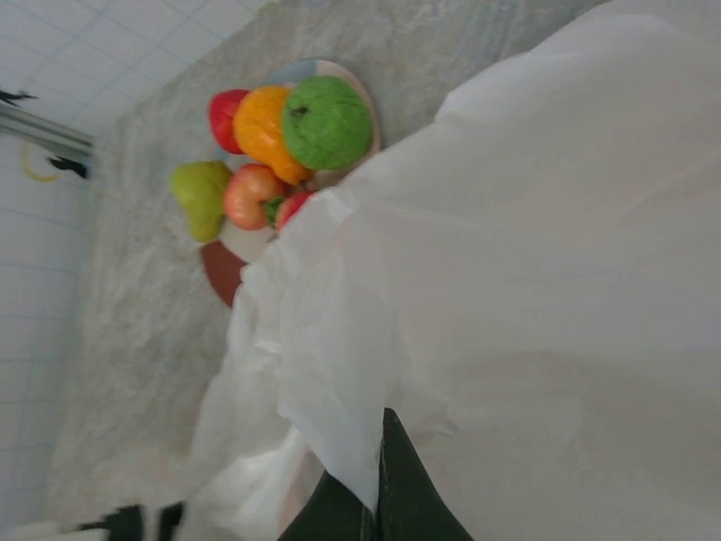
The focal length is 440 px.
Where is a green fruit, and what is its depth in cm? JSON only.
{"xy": [327, 118], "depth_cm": 31.8}
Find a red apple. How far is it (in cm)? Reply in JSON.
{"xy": [223, 106], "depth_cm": 40.7}
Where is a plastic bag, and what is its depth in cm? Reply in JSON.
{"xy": [507, 282], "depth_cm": 21.0}
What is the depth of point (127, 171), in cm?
66.6
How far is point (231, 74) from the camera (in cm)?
52.5
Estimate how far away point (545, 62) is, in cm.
21.3
